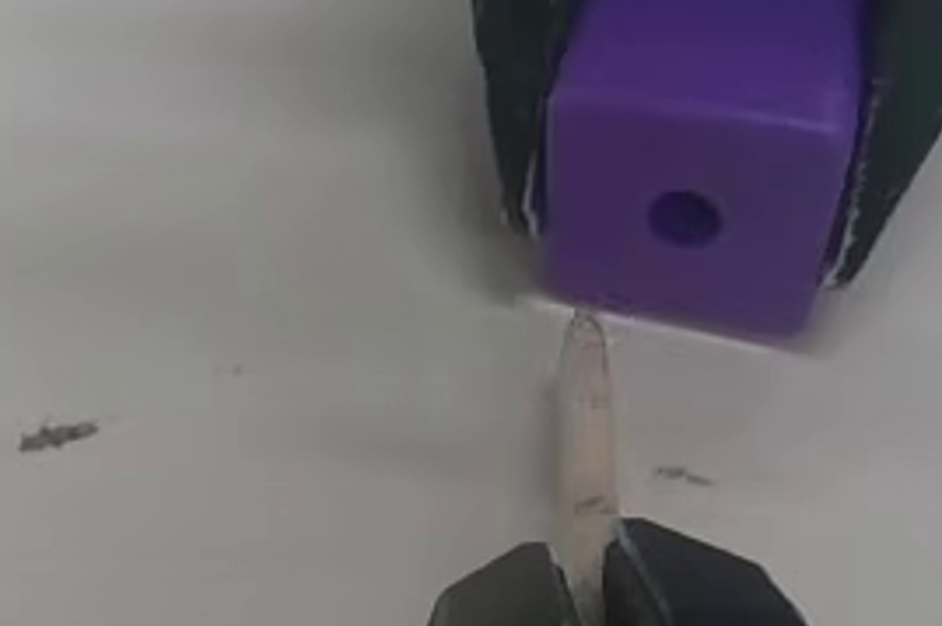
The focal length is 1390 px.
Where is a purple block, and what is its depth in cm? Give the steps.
Position in the image: (709, 99)
Edge pixels: (550, 106), (851, 149)
Size in the image = √((851 − 550)² + (149 − 106)²) = 304 px
Real size ≈ 2.8 cm
Distance from the camera = focal length × real size / size in the image = 1390 × 2.8 / 304 = 12.8 cm
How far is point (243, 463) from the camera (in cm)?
14.0
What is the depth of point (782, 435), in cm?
14.2
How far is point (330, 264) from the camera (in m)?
0.156
